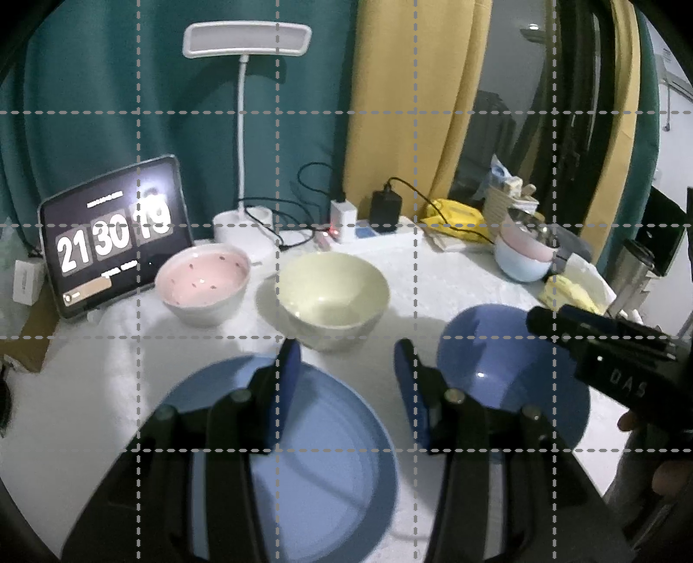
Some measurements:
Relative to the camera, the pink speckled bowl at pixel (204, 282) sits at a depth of 32.3 cm.
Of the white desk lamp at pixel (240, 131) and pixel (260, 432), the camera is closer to pixel (260, 432).
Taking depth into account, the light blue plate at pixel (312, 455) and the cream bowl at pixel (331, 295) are 20.0 cm apart.
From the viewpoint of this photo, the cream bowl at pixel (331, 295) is 33.7 cm away.
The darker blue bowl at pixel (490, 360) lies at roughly 24.7 cm from the camera.
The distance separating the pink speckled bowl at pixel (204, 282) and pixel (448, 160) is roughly 46.0 cm.
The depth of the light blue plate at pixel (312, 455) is 17.9 cm.
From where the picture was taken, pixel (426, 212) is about 52.3 cm away.
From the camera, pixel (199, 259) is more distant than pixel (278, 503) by 16.9 cm.
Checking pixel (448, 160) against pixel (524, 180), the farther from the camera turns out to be pixel (524, 180).
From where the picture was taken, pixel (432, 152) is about 42.2 cm away.
